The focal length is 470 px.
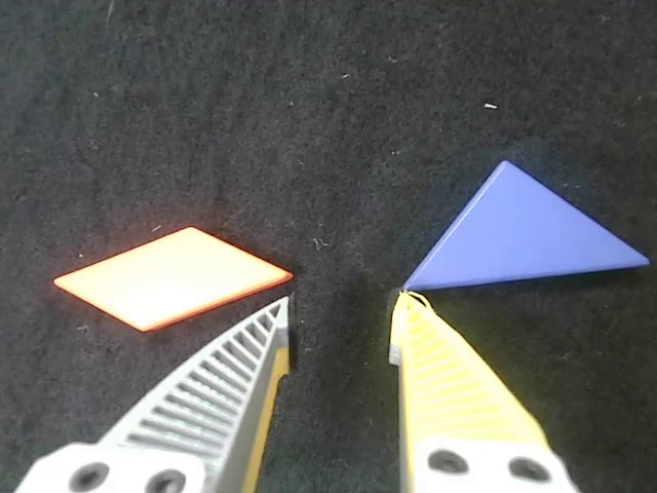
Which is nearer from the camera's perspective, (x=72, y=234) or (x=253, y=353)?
(x=253, y=353)

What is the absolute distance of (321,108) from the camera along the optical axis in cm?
15.5

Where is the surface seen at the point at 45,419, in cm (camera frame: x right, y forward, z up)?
(-9.5, 16.4, -6.2)

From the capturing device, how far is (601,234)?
129mm

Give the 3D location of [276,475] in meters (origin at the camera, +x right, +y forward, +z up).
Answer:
(-0.013, 0.149, -0.074)

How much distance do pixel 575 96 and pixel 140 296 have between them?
0.151m

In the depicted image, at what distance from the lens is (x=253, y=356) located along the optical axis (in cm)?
10.9

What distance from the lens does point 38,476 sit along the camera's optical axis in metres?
0.071

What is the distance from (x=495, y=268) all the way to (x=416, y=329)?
32 millimetres

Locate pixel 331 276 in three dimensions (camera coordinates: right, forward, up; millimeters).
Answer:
(4, 150, -11)

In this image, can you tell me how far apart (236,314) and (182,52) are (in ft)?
0.312

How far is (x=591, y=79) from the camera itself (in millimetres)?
143

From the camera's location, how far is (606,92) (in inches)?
5.58

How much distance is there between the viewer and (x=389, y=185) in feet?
0.490

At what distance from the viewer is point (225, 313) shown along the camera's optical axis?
6.16 inches

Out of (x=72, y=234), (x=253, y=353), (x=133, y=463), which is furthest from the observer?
(x=72, y=234)

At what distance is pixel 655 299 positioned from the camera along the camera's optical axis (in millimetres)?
134

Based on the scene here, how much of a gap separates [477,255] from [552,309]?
0.029 m

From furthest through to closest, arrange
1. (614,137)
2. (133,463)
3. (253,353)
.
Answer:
(614,137)
(253,353)
(133,463)

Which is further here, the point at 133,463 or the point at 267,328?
the point at 267,328

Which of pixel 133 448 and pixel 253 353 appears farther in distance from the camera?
pixel 253 353

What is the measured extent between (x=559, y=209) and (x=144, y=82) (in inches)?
5.67

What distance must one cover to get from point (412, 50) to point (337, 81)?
26 mm
